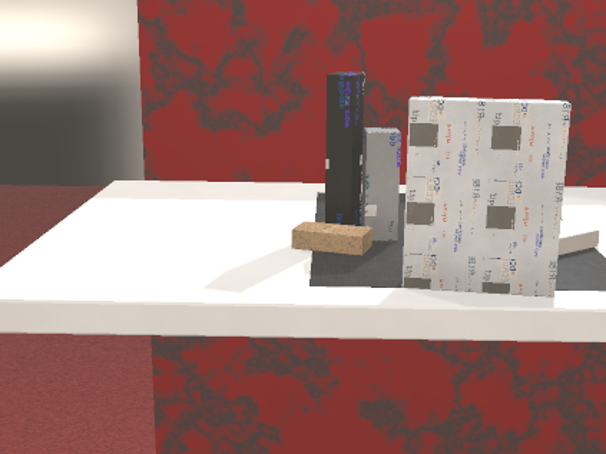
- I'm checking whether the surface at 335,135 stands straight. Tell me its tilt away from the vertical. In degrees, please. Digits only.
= 0
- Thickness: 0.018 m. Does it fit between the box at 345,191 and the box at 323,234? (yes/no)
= Yes.
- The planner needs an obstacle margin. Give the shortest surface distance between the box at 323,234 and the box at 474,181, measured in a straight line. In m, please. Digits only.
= 0.080
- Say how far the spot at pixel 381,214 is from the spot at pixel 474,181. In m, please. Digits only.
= 0.188
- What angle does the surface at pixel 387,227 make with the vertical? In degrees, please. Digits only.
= 0
